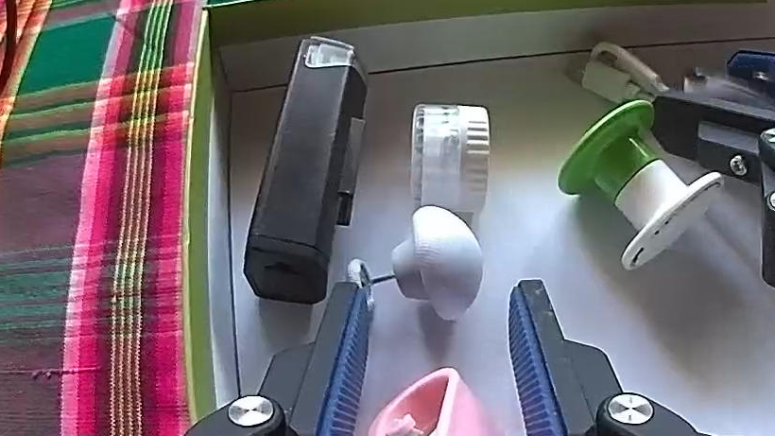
If pixels are streamed from the bottom row upward, does the white knob near (437, 260) arrive before the ribbed white cap near (451, 151)? yes
Scanning the image left to right, which of the green-and-white spool near (626, 180) or the white knob near (437, 260) would the arm reach last? the green-and-white spool
Knock the green-and-white spool near (626, 180) into the white knob near (437, 260): which way does the white knob near (437, 260) go on camera, left or right? left
